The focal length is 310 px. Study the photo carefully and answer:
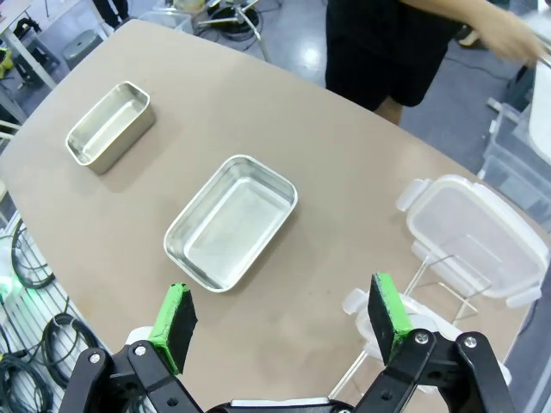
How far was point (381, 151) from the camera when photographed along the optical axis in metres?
0.50

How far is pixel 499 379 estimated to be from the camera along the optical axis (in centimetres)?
6.3

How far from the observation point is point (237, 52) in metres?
0.62

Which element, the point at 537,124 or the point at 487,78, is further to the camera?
the point at 487,78

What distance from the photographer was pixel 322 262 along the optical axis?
1.457ft

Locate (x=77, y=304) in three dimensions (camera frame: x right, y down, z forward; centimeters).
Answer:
(-34.6, 15.8, 45.9)

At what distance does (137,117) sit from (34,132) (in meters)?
0.40

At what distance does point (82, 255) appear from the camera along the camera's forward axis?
492 millimetres

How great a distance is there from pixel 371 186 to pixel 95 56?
80.9 cm

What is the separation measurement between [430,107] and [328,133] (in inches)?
52.99

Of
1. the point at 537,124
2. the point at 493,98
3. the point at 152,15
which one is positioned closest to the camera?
the point at 537,124

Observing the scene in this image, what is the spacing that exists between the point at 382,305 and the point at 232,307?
0.35m

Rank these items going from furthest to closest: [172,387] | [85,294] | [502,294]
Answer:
1. [85,294]
2. [502,294]
3. [172,387]

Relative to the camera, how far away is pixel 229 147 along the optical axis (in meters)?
0.53

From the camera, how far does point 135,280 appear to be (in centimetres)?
46.4

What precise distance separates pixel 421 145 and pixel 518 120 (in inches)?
57.11

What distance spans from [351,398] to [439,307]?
0.18 meters

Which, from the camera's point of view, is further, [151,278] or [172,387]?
[151,278]

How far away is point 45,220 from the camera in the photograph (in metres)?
0.53

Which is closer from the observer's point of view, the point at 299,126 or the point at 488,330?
the point at 488,330

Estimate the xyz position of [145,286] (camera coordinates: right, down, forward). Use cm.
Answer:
(-20.6, 11.4, 46.0)

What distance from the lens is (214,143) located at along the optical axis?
53.9cm

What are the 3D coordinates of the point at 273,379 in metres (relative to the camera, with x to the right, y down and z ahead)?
(-0.003, 0.228, 0.392)
